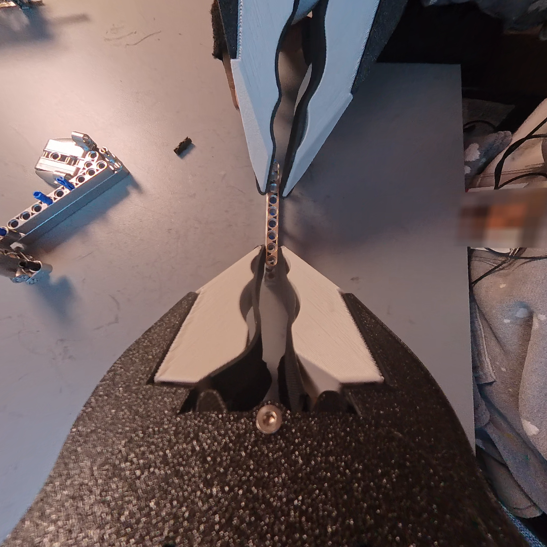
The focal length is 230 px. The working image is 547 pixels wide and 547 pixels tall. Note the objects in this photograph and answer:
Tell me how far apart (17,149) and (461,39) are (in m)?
0.382

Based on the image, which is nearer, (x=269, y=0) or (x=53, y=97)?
(x=269, y=0)

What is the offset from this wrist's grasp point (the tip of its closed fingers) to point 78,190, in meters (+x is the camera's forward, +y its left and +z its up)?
(0.003, 0.132, 0.042)

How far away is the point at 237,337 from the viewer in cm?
7.7

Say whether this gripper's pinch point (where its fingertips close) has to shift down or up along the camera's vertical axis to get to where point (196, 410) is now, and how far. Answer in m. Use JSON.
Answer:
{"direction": "down", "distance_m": 0.051}

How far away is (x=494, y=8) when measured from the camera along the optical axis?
19.9 centimetres

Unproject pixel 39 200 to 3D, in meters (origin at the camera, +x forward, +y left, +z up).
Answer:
(0.150, 0.153, 0.048)

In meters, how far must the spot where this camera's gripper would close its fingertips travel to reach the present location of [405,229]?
0.112

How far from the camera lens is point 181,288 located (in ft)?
0.531

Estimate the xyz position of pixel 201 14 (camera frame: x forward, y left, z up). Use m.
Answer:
(0.209, 0.065, 0.235)

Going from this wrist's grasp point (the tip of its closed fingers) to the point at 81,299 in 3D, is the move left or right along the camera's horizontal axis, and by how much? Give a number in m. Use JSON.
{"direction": "left", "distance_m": 0.130}

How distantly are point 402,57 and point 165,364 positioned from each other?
30.7 centimetres

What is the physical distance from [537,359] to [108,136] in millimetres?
336

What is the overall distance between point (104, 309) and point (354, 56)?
0.683 ft

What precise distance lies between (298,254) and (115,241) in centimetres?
13.3

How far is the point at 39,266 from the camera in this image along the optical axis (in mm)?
144

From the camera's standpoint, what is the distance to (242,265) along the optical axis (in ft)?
0.378

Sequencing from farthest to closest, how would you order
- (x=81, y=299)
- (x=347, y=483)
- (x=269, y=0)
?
(x=81, y=299), (x=269, y=0), (x=347, y=483)

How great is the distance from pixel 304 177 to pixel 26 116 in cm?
21.9

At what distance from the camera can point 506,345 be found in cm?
16.2

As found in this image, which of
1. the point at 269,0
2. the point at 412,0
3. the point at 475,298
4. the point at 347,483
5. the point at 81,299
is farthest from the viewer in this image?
the point at 412,0

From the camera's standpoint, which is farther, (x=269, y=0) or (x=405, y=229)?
(x=405, y=229)

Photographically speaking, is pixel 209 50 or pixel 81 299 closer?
pixel 81 299

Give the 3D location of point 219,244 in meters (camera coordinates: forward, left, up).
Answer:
(0.170, 0.040, 0.022)

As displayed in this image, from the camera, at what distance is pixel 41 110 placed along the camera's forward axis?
0.179 meters

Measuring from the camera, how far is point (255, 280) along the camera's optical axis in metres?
0.104

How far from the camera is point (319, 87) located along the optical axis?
119mm
